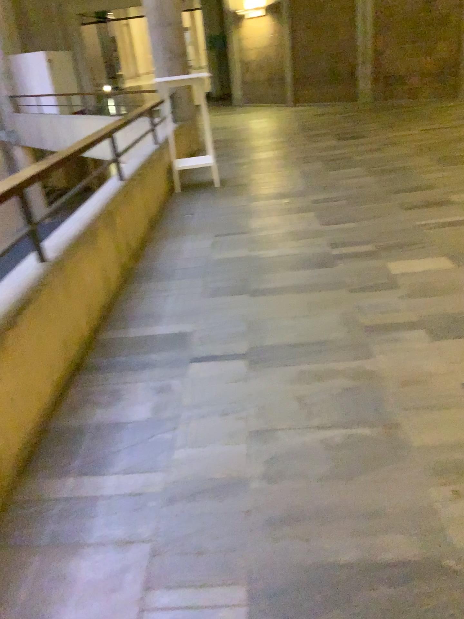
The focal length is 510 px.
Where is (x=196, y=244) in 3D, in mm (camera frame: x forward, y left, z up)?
(4211, 288, 480)

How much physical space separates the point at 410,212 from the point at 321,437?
2.89 meters

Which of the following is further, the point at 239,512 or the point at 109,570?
the point at 239,512

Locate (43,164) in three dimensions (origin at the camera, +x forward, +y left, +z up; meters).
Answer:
(2.53, 0.92, 0.68)

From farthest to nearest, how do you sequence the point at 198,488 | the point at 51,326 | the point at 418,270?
the point at 418,270, the point at 51,326, the point at 198,488

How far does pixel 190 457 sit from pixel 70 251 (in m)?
1.39

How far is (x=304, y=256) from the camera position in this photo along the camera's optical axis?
12.2 ft

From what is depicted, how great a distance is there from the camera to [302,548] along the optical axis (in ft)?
5.18

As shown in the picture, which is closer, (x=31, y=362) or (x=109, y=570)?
(x=109, y=570)

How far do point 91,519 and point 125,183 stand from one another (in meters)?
2.88

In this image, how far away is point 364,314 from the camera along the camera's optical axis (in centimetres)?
284

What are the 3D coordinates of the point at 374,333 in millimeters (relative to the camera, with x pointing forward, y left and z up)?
(2646, -740, -159)

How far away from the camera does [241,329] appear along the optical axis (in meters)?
2.86

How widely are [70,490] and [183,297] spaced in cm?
162

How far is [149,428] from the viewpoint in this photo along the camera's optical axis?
2186 mm

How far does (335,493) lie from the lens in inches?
69.1

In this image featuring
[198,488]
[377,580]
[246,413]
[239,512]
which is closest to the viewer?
[377,580]

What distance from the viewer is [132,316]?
10.3ft

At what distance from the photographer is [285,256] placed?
12.3 feet

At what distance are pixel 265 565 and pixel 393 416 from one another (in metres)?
0.83

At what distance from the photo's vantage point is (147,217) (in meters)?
4.52

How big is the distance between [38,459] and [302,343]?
4.42 ft

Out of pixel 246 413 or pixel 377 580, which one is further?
pixel 246 413
